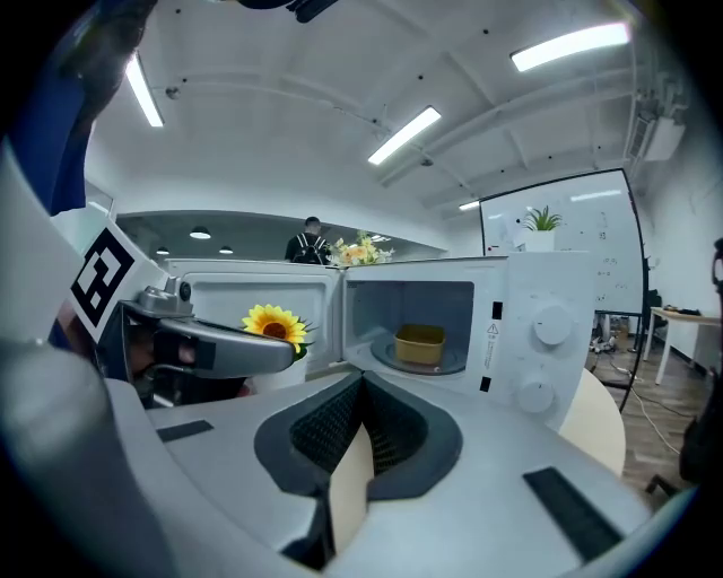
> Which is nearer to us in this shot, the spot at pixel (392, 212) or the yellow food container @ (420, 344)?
The yellow food container @ (420, 344)
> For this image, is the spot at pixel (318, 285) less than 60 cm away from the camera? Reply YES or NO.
YES
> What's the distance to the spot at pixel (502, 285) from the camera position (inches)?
Roughly 7.0 in
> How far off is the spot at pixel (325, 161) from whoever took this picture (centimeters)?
Roughly 298.3 cm
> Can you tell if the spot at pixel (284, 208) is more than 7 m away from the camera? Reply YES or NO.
NO
